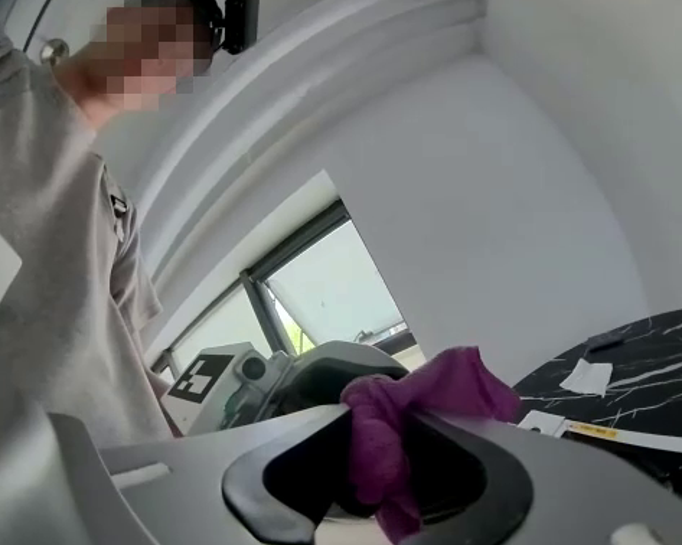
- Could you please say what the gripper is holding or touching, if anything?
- A purple cloth
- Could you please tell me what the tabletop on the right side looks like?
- It is a dark surface with white, marble-like veins.
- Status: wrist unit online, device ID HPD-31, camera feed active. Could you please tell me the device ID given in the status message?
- The device ID is HPD-31.
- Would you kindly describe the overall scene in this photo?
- This is a tilted, wide-angle view of an indoor room with pale walls and a window. A person in a light grey top stands on the left with their face pixelated, and pale grey equipment with black parts fills the foreground. A piece of purple fabric is in front, and a dark, veined table is on the right.
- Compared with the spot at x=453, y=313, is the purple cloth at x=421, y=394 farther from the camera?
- No
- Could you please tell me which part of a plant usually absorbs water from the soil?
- The roots usually absorb water from the soil.
